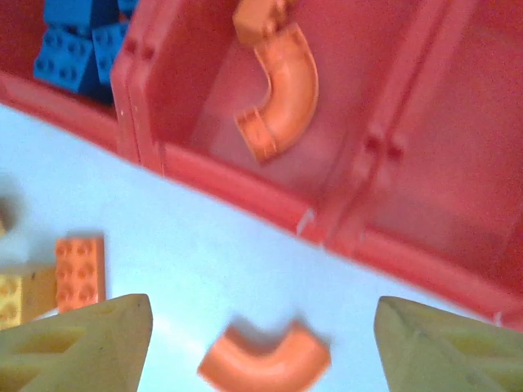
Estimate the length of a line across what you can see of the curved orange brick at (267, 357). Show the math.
Real span ≈ 8.4 cm
Opposite edges: (204, 357), (329, 357)
Span in pixels = 329 − 204 = 125 px
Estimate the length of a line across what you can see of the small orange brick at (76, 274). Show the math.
Real span ≈ 3.2 cm
Opposite edges: (56, 275), (104, 274)
Span in pixels = √((104 − 56)² + (275 − 274)²) = 48 px
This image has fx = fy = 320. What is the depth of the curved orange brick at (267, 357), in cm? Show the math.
Depth = focal length × real span ÷ span in pixels = 320 × 8.4 ÷ 125 = 21.5 cm
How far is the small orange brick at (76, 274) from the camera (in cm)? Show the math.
Depth = focal length × real span ÷ span in pixels = 320 × 3.2 ÷ 48 = 21.3 cm
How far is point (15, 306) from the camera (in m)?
0.201
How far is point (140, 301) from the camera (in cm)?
8.6
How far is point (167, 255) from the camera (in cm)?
23.0
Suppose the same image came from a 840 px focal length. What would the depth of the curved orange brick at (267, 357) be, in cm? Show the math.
Depth = focal length × real span ÷ span in pixels = 840 × 8.4 ÷ 125 = 56.4 cm
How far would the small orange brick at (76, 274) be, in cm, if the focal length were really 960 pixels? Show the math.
Depth = focal length × real span ÷ span in pixels = 960 × 3.2 ÷ 48 = 64.0 cm
